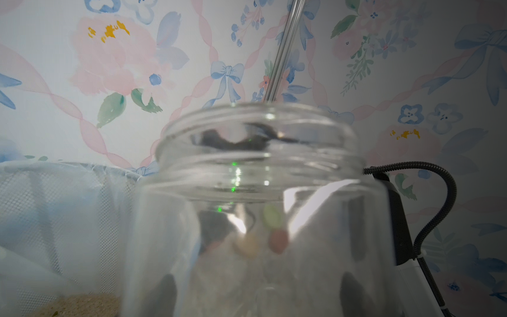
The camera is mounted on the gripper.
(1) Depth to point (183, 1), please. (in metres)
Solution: 0.493
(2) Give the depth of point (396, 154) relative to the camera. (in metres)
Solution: 0.613
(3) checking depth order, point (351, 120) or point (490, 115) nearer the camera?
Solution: point (490, 115)
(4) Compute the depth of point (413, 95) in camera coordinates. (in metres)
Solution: 0.569
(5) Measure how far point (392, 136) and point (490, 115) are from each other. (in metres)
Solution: 0.202
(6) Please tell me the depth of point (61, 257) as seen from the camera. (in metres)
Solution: 0.288
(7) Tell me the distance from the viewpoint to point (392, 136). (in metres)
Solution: 0.614
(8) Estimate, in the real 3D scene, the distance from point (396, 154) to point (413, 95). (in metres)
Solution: 0.164
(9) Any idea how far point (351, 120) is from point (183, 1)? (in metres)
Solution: 0.591
